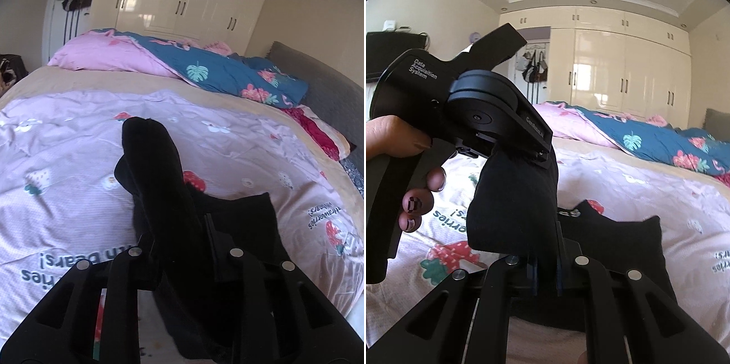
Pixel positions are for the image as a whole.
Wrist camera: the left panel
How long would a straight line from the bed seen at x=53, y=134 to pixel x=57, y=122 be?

Approximately 5.4 centimeters.

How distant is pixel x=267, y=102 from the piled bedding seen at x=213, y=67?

Approximately 43.6 centimeters.

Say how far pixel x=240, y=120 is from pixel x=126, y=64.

Approximately 69.2 centimeters.

